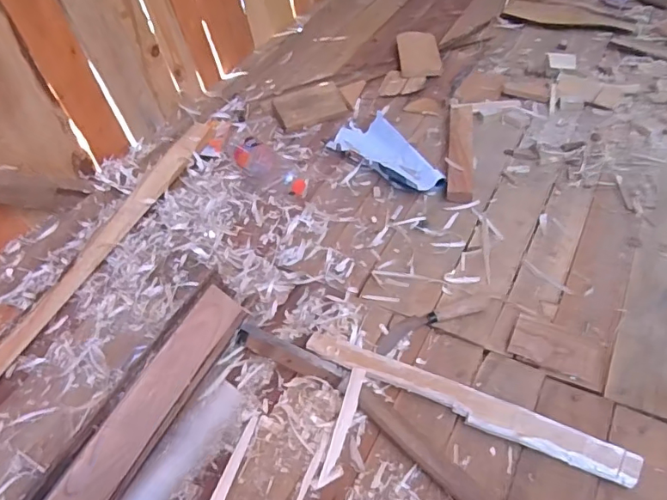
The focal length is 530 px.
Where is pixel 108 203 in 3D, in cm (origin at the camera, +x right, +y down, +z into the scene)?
(-43.1, -9.0, 101.2)

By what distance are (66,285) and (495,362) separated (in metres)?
0.676

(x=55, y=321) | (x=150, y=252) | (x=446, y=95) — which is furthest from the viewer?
(x=446, y=95)

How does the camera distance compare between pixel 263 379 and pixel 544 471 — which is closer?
pixel 544 471

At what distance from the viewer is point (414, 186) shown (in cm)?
96.1

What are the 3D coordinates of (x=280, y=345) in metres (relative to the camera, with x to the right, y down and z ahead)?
(-0.079, 0.144, 0.791)

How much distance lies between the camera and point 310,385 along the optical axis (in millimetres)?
743

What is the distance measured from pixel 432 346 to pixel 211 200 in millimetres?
513

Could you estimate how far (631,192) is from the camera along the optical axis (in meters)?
0.953

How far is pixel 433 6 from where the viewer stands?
1538 millimetres

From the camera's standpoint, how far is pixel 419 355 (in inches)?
30.44

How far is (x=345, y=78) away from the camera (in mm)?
1249

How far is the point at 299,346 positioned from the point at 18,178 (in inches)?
21.17

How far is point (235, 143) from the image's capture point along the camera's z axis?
3.502ft

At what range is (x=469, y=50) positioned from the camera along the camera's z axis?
133.3 cm

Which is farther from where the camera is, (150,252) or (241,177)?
(241,177)

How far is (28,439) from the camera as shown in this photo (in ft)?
2.361

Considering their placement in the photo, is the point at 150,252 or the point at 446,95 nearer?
the point at 150,252

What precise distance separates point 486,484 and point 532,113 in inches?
31.60

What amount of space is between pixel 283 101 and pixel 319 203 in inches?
12.34

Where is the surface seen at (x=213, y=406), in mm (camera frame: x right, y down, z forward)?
(-101, 131, 442)

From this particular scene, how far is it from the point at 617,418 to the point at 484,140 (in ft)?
1.961

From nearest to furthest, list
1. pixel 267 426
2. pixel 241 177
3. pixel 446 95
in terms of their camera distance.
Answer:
pixel 267 426, pixel 241 177, pixel 446 95
